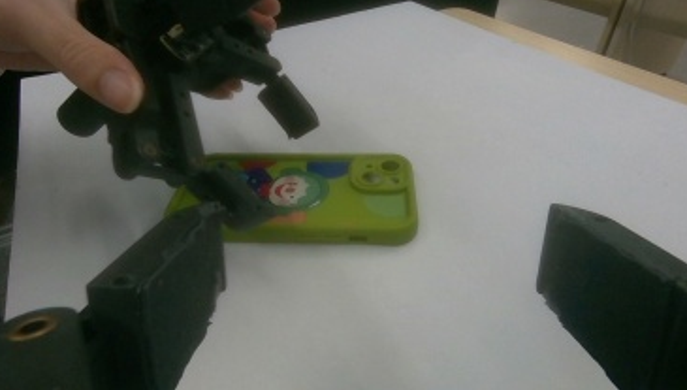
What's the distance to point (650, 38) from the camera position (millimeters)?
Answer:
1603 millimeters.
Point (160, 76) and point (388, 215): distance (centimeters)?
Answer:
13.8 centimeters.
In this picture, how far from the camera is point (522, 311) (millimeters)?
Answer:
200 millimeters.
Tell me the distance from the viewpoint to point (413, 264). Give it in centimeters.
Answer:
22.5 centimeters.
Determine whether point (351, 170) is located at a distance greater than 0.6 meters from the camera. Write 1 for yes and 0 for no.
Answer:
0
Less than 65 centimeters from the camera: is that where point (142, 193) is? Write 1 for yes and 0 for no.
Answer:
1
